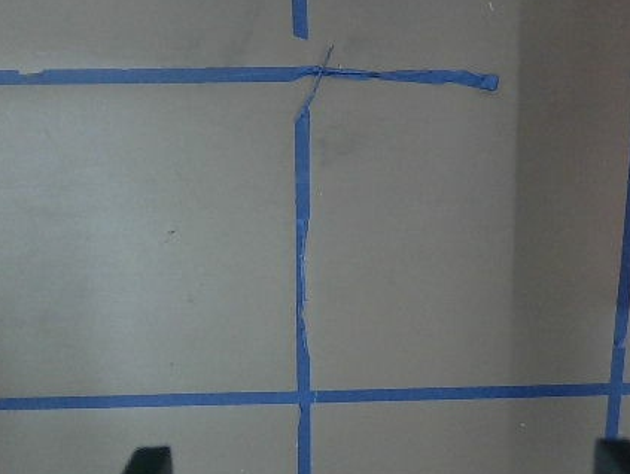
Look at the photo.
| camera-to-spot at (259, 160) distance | 19 inches |
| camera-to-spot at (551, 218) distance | 19 inches |
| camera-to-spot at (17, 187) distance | 19 inches |
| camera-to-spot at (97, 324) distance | 20 inches |
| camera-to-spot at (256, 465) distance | 21 inches |
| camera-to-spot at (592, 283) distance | 20 inches |
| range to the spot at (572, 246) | 20 inches |
